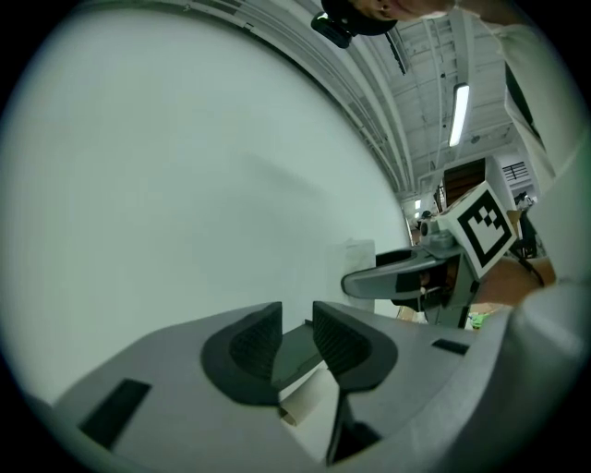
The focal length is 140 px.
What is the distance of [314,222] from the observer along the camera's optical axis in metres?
0.358

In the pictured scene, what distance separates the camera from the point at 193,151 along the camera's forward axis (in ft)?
0.584

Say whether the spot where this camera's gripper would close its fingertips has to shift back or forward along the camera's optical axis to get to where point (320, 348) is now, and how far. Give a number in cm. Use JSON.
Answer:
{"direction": "back", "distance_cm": 2.6}

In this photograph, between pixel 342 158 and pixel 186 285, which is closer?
pixel 186 285

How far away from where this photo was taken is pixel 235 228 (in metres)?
0.210

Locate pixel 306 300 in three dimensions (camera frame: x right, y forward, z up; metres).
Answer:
(0.021, 0.279, -0.139)

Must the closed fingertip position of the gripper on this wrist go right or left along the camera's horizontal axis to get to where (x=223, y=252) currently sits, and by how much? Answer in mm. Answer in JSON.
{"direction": "left", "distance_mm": 114}

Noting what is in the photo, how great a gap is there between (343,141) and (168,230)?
1007 mm

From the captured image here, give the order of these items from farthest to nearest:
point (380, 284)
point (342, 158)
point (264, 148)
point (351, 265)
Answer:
point (342, 158) → point (264, 148) → point (351, 265) → point (380, 284)

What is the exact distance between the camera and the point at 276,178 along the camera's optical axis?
0.296 m

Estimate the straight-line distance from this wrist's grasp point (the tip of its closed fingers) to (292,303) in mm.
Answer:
164

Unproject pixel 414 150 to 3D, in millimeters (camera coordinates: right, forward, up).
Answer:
(1933, 1657, 1397)

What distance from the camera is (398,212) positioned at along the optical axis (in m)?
2.421

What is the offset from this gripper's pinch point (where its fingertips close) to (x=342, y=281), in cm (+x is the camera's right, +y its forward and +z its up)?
(4.1, 2.9, 0.5)

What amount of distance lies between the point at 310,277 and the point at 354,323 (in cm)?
24.4

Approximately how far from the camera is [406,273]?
0.106 m

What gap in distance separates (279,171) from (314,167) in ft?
0.559

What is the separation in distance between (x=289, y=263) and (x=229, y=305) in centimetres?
13.3

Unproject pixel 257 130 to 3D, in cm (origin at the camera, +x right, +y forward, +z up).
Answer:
(-9.4, 28.5, 25.4)

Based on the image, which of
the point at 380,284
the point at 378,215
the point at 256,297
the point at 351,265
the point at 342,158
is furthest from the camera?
the point at 378,215

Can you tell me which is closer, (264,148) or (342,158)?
(264,148)

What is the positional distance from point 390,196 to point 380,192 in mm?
863

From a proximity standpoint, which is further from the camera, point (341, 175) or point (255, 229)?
point (341, 175)

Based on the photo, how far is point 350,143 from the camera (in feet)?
2.960

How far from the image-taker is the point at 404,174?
7.003 ft

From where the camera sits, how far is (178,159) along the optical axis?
0.160 metres

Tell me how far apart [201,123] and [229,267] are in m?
0.271
